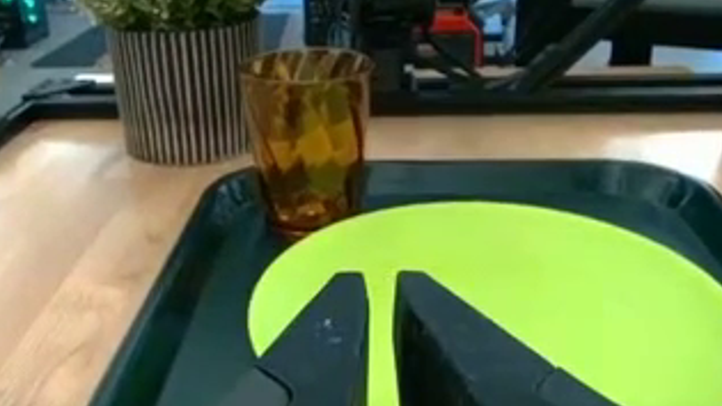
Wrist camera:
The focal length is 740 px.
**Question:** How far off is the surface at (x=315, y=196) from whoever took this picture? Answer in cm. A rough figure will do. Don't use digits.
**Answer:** fifty centimetres

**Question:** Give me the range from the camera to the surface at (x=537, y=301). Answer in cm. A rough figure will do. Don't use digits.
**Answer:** forty-three centimetres

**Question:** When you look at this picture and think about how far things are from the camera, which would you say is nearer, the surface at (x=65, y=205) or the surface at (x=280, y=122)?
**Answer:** the surface at (x=280, y=122)

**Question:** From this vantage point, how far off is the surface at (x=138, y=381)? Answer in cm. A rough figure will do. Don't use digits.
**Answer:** thirty-six centimetres

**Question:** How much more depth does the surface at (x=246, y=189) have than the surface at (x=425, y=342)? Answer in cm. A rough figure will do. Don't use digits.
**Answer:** forty-seven centimetres

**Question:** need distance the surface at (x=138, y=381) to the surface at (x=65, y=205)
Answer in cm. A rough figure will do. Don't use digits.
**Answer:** twenty-six centimetres

